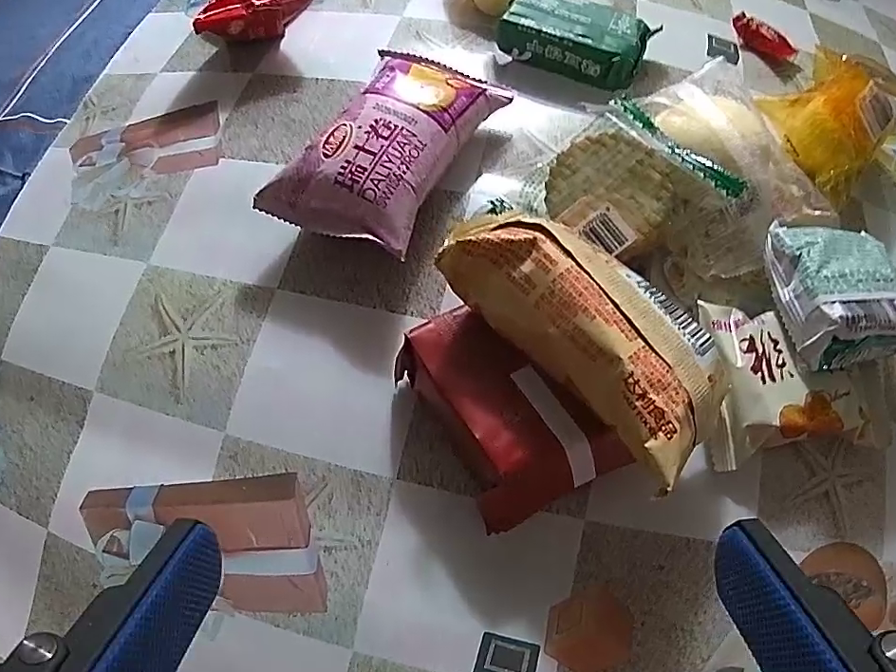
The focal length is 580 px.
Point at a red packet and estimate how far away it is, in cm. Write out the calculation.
Pixel: (528, 438)
Edge pixels: (451, 311), (560, 495)
Apparent size = √((560 - 451)² + (495 - 311)²) = 214 px
True size ≈ 6.9 cm
Distance from the camera = focal length · true size / apparent size = 580 · 6.9 / 214 = 18.7 cm
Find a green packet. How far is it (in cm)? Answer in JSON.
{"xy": [570, 35], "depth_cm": 25.2}
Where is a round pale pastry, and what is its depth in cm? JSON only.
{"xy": [612, 168], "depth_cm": 20.9}
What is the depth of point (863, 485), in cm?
19.5
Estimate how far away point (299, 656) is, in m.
0.17
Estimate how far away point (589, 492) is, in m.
0.20
